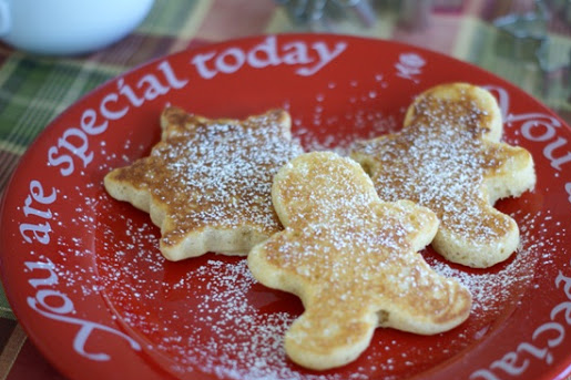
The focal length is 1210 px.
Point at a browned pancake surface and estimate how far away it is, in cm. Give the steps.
Location: (208, 181)
Edges: (138, 207), (297, 145)
Size in the image = √((297 - 138)² + (207 - 145)²) = 171 px
Real size ≈ 7.5 cm
Depth = focal length · real size / size in the image = 1210 · 7.5 / 171 = 53.1 cm
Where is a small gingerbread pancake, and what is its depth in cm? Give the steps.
Location: (352, 263)
Edges: (281, 170), (422, 334)
Size in the image = √((422 - 281)² + (334 - 170)²) = 216 px
Real size ≈ 8.7 cm
Depth = focal length · real size / size in the image = 1210 · 8.7 / 216 = 48.7 cm
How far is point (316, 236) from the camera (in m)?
0.50
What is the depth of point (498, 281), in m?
0.50
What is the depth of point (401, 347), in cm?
48.1
